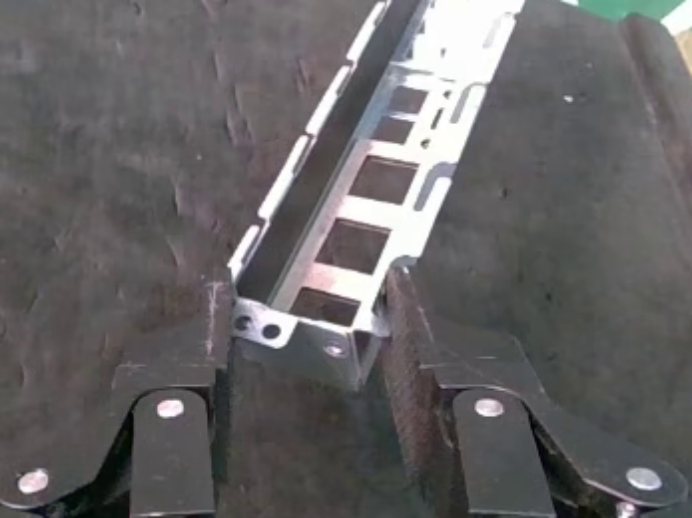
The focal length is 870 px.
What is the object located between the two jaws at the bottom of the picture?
A perforated, silver metal part.
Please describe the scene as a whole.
A long, silver metal part with rectangular cutouts and small round holes lies on a dark, worn surface. The two black jaws of a gripper are positioned on either side of its near end. A patch of green is visible in the upper right corner.
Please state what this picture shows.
The picture shows a robotic gripper with black jaws on either side of the near end of a perforated, silver metal part on a dark surface.
Based on this photo, what's the distance between the spot at pixel (186, 224) and the bar seen at (383, 154) in mm? Tell me briefly.
Looks like 47 mm.
Is the bar seen at (383, 154) more distant from the camera than 300 mm? Answer yes or no.
No
